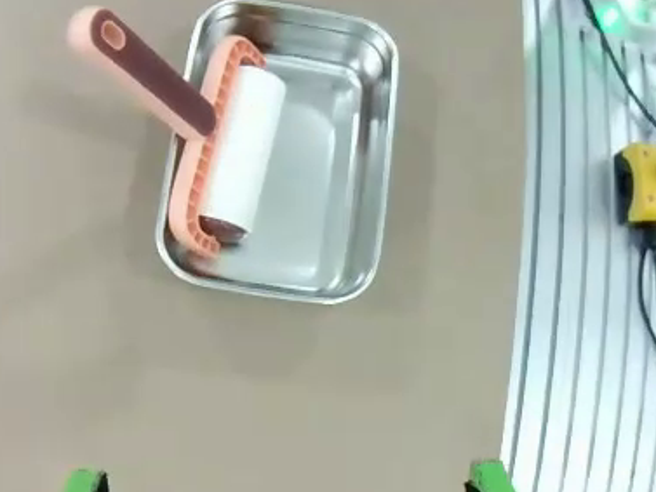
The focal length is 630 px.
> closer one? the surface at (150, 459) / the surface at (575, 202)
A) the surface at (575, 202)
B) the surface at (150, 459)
B
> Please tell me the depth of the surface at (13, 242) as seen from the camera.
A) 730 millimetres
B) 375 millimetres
B
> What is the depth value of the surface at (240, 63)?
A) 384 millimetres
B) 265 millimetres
A
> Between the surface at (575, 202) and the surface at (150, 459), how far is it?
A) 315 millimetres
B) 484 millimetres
B
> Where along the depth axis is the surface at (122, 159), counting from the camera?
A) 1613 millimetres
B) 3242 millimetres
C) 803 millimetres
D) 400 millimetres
D
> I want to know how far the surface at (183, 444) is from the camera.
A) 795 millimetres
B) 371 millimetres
B
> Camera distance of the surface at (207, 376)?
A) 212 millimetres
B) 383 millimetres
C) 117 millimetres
B
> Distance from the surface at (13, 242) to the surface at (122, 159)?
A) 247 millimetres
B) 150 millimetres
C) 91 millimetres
C
